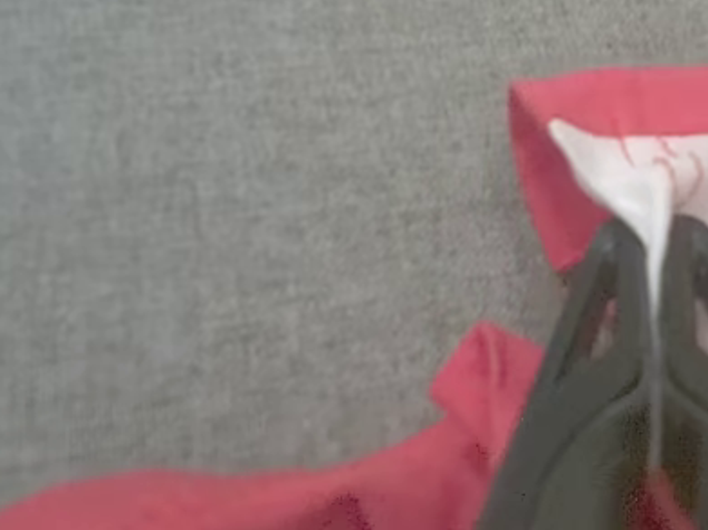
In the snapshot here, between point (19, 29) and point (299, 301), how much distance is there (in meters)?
0.058

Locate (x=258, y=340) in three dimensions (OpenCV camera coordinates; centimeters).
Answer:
(-1.1, 0.9, 12.2)

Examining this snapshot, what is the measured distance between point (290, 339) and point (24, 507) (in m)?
0.032

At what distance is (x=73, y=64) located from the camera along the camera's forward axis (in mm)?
139

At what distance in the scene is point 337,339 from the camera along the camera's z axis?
0.398ft

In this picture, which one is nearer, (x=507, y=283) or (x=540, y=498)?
(x=540, y=498)

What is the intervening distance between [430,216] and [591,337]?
1.82 inches

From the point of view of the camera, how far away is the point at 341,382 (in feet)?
0.391

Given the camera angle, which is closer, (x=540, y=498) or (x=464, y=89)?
(x=540, y=498)

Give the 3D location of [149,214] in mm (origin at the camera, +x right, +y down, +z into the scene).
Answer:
(-25, -7, 129)

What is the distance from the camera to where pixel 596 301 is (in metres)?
0.087

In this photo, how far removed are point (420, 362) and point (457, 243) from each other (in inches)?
0.68

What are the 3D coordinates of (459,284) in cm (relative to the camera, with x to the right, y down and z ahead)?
(1.4, 0.3, 12.3)

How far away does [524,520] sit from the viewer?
0.067 metres

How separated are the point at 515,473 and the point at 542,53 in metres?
0.085

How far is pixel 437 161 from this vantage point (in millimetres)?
130

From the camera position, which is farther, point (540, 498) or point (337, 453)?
point (337, 453)

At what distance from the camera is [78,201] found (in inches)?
5.12

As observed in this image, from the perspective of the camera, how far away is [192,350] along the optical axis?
12.1 centimetres

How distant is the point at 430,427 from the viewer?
0.111 m

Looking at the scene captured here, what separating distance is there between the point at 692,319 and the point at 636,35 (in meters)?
0.072
